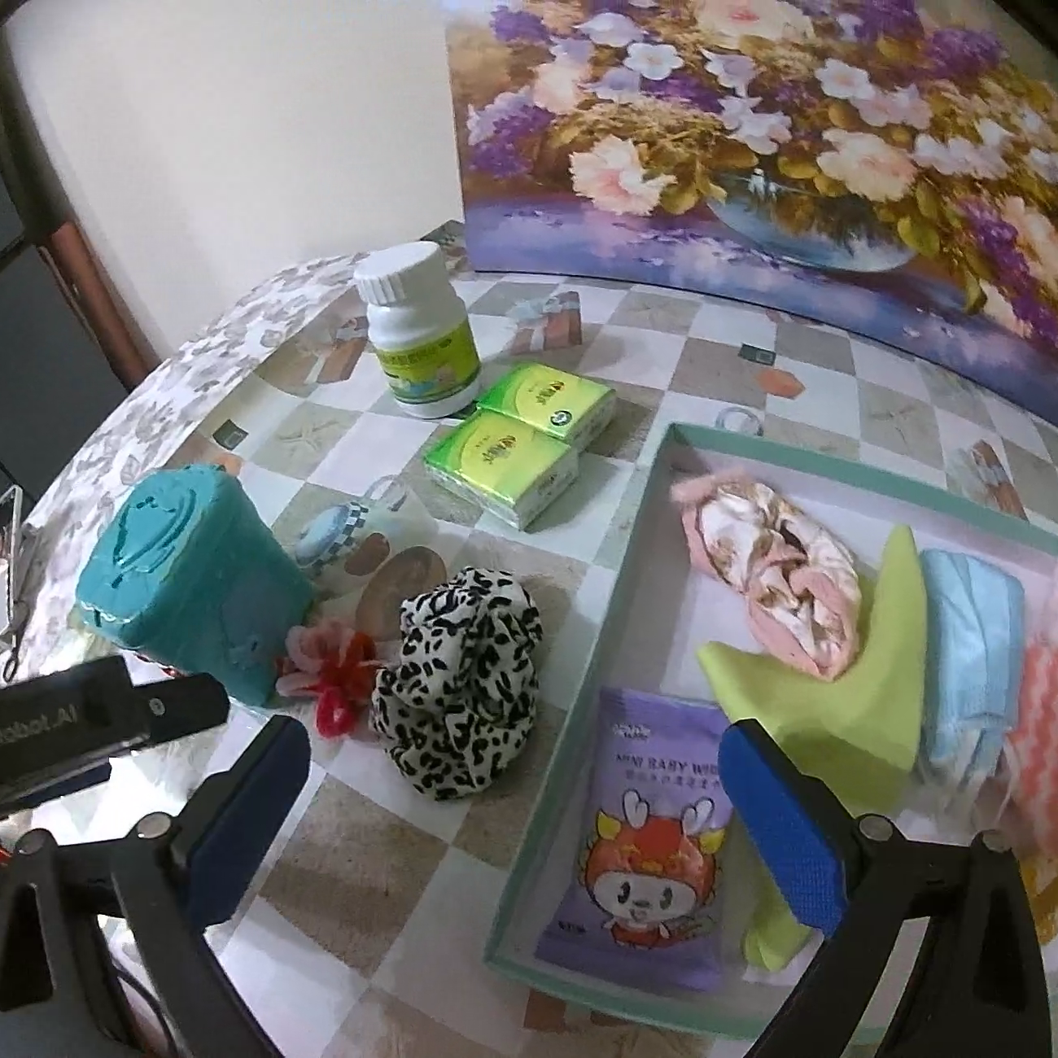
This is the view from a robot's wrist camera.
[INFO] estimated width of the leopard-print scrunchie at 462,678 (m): 0.059
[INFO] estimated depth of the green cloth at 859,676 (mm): 131
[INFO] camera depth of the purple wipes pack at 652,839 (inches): 5.3
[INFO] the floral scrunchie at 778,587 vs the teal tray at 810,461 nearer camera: floral scrunchie
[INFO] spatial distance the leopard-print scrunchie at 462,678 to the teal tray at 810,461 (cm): 18.3
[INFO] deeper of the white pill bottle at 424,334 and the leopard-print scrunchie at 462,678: white pill bottle
